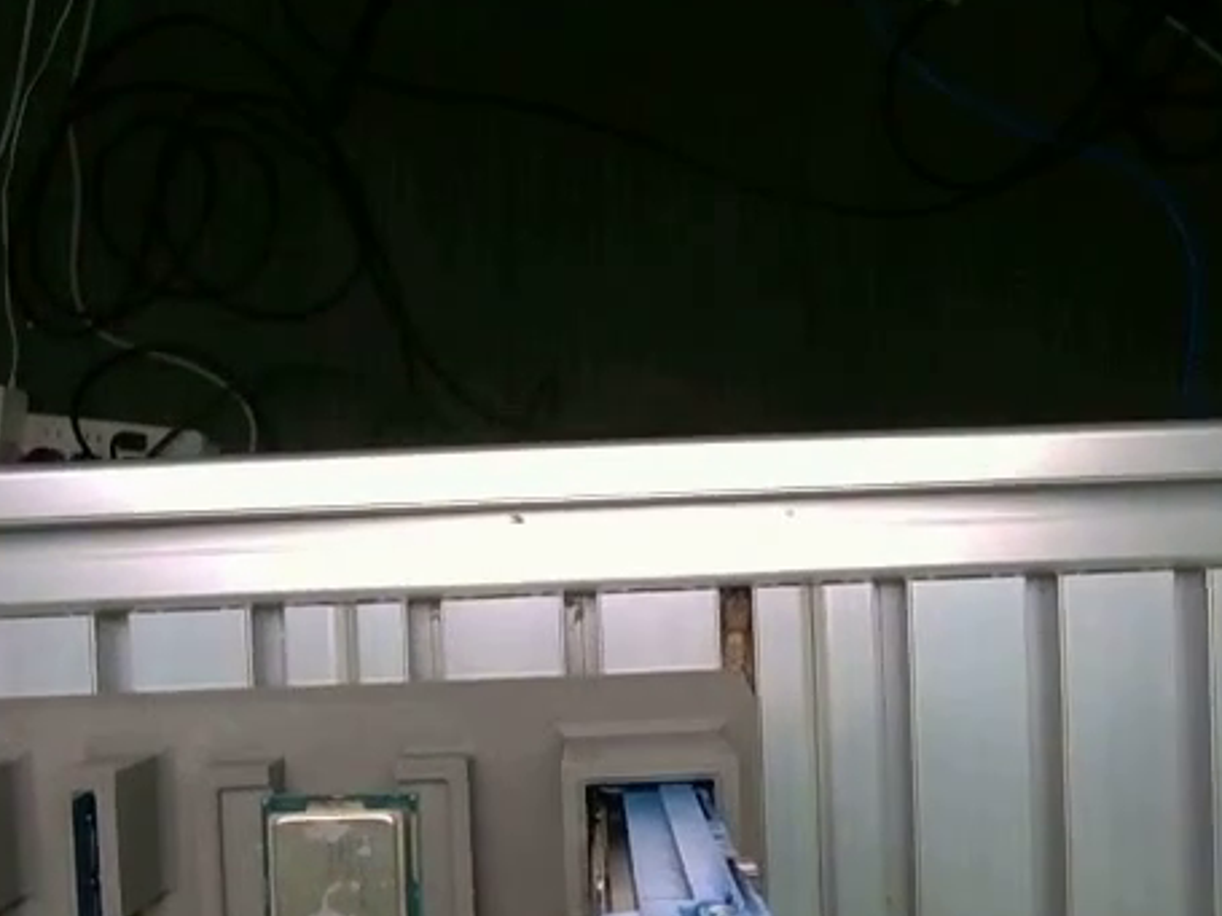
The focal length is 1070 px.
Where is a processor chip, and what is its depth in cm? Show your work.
Location: (342, 877)
Edges: (265, 874), (413, 871)
Span in the image = √((413 - 265)² + (874 - 871)²) = 148 px
Actual span ≈ 3.5 cm
Depth = focal length × actual span / span in the image = 1070 × 3.5 / 148 = 25.3 cm
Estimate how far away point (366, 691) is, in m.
0.26
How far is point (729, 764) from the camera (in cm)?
23.4
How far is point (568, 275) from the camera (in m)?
1.09
